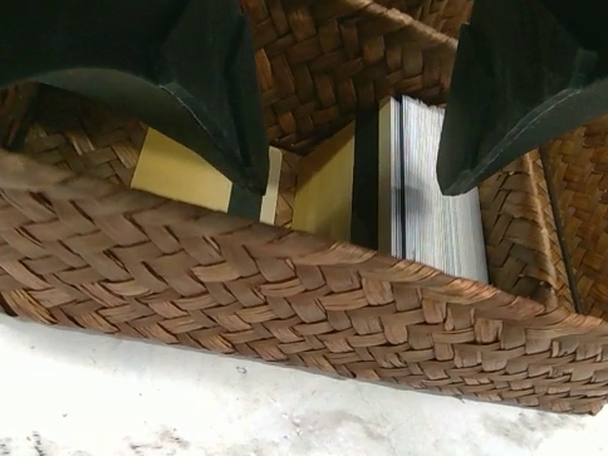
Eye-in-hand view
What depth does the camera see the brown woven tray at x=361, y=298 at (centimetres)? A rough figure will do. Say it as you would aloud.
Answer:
twelve centimetres
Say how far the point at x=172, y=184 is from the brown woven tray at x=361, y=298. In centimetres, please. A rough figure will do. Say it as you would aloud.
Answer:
nine centimetres
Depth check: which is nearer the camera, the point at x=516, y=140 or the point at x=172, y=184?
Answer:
the point at x=516, y=140
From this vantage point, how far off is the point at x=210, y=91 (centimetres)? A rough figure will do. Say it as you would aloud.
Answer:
nine centimetres
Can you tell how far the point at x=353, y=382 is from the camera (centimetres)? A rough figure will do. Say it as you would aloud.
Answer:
eighteen centimetres
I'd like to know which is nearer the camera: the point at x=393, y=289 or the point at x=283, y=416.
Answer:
the point at x=393, y=289
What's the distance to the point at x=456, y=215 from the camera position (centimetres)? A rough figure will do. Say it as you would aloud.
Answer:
sixteen centimetres
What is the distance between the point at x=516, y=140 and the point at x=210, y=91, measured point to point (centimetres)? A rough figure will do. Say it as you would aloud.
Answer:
six centimetres
